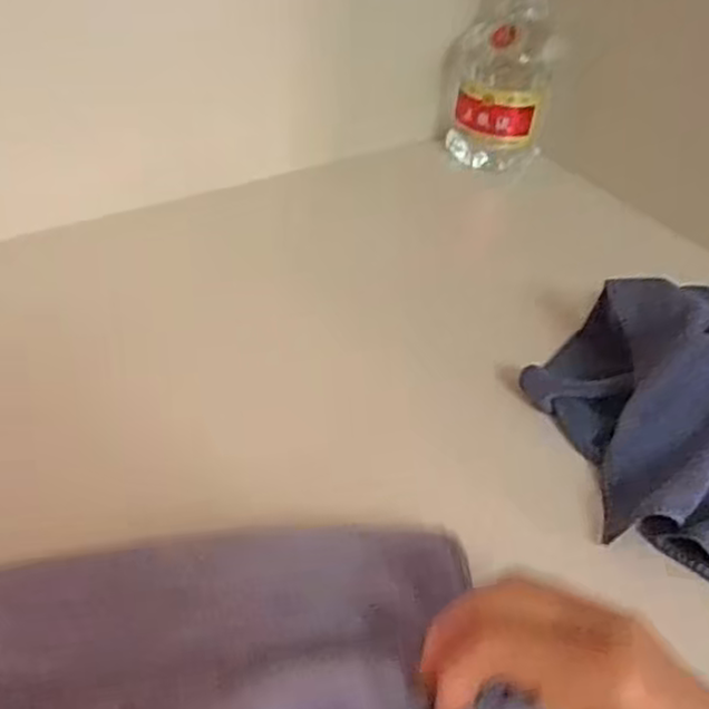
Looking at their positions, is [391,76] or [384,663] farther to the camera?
[391,76]

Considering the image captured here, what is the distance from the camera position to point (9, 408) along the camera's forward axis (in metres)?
0.788

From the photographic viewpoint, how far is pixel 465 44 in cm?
79.2

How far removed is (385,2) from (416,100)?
9.0cm

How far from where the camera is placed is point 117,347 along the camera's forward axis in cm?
83.6

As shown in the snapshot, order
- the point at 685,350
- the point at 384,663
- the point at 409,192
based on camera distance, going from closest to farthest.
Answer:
1. the point at 384,663
2. the point at 685,350
3. the point at 409,192

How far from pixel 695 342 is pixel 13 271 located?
62.3 cm

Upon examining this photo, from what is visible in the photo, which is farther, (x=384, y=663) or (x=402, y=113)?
(x=402, y=113)

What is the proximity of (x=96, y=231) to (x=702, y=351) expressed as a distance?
60.1cm

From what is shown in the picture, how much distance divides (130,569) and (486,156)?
0.592 m

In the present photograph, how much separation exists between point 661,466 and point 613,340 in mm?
110

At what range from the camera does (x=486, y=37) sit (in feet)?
2.553

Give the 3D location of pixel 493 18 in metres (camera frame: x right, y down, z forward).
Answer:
(0.117, -0.287, 0.778)

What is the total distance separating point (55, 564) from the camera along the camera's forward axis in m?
0.347

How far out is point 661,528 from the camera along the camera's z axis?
44.2cm

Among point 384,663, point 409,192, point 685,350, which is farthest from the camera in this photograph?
point 409,192

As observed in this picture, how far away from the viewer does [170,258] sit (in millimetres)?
856

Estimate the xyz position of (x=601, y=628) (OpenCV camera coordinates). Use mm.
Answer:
(84, 95, 272)

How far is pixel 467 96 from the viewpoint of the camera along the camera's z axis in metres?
0.797

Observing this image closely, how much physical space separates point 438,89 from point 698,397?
1.519ft

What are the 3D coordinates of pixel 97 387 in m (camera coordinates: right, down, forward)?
(-0.274, 0.036, 0.829)

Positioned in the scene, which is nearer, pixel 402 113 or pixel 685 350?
pixel 685 350

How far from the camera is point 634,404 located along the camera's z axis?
0.500m
